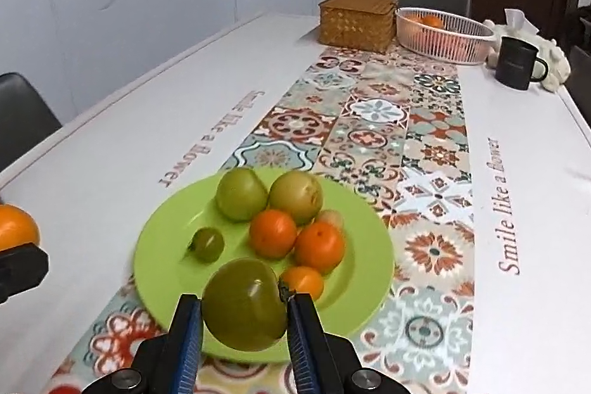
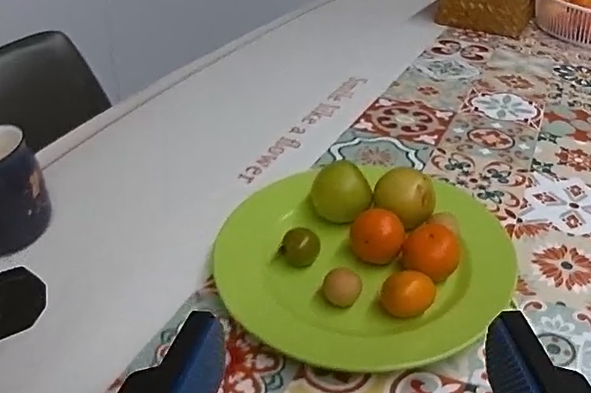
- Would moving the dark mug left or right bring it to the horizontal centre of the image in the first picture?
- left
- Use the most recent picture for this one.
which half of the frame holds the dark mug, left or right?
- left
